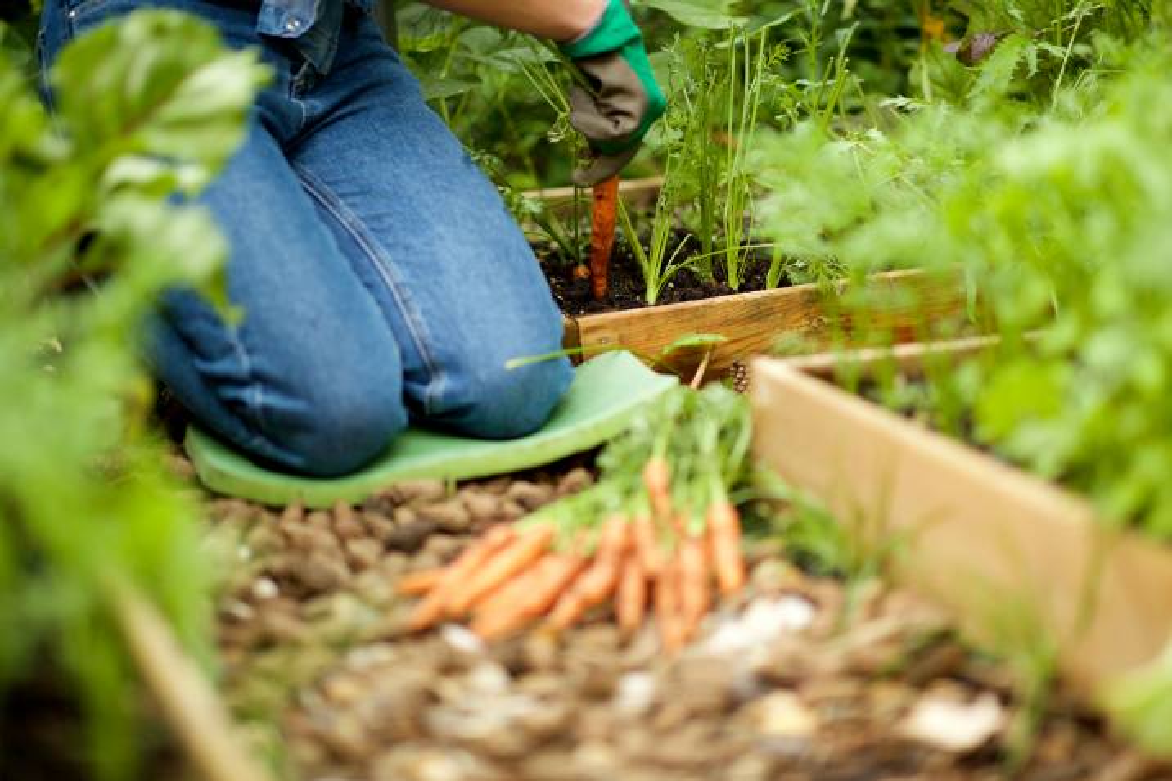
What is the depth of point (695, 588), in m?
1.840
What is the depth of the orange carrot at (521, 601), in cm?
185.1
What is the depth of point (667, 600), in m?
1.828
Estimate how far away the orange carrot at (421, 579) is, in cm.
187.7
